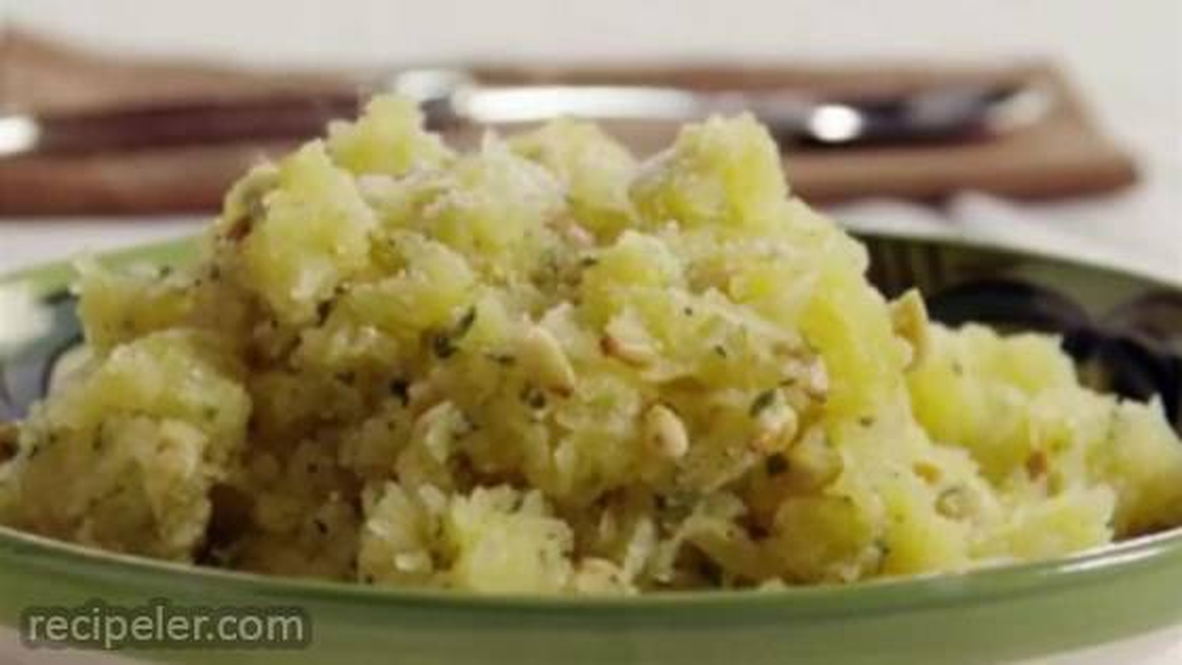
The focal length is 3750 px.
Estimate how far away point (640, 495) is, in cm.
54.9
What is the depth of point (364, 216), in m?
0.577
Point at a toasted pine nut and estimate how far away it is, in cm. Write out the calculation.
Pixel: (910, 324)
Endpoints: (906, 294), (917, 364)
Size in the image = √((917 − 906)² + (364 − 294)²) = 71 px
Actual size ≈ 1.1 cm
Distance = focal length × actual size / size in the image = 3750 × 1.1 / 71 = 58.1 cm
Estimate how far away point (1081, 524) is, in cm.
56.4
